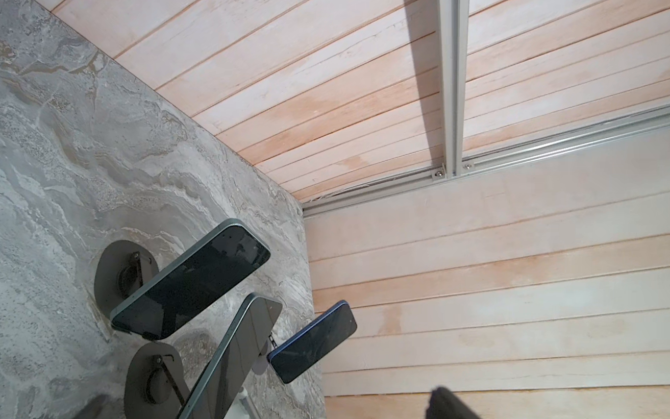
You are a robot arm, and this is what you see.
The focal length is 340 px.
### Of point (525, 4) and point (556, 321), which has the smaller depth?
point (525, 4)

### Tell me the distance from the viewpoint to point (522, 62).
about 608 millimeters

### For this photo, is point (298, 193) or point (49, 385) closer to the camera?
point (49, 385)

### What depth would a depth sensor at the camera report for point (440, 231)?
about 878 millimeters

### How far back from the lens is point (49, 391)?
about 235 millimeters

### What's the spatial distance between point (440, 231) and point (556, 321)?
about 268 millimeters

